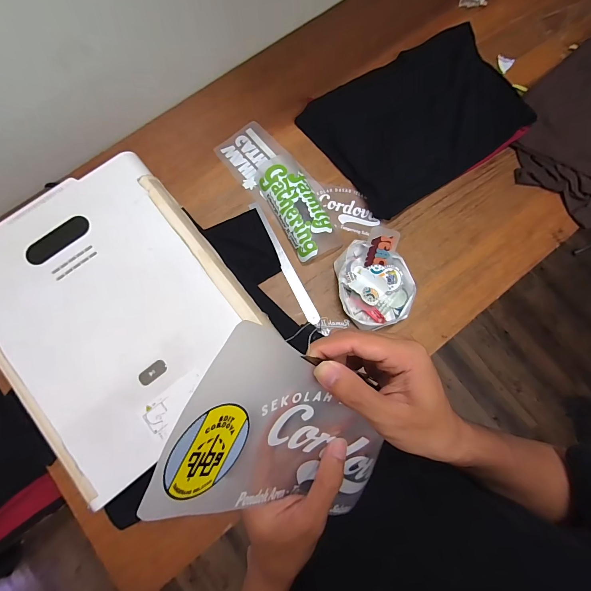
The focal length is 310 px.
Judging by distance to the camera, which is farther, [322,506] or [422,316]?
[422,316]

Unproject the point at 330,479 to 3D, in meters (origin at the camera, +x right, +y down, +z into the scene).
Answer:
(0.026, 0.135, 0.230)

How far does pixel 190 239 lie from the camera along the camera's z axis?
575 mm

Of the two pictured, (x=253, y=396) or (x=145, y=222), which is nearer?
(x=253, y=396)

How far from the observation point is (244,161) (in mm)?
800

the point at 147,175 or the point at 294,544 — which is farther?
the point at 147,175

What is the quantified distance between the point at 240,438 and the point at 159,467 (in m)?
0.052

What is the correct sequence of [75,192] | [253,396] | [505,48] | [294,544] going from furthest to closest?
[505,48]
[75,192]
[294,544]
[253,396]

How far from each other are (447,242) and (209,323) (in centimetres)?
58.4

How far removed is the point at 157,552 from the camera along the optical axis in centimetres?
62.7

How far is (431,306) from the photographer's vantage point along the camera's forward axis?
2.394 feet

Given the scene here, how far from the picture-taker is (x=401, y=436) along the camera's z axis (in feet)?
0.672

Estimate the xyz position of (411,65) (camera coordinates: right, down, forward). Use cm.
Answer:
(29.6, -58.6, 79.8)

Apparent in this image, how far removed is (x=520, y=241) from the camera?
766 mm

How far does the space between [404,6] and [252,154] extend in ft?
2.102

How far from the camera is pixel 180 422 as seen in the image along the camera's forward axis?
0.149m

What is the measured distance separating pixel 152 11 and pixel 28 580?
6.670 ft

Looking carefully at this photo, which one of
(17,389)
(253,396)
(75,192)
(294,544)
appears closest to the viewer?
(253,396)

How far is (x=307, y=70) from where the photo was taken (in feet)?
2.777

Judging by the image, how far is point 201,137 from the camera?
0.805m

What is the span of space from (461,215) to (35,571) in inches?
80.78

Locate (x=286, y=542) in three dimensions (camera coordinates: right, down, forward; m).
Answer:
(-0.007, 0.176, 0.222)

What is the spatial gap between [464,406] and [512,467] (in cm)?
137.6
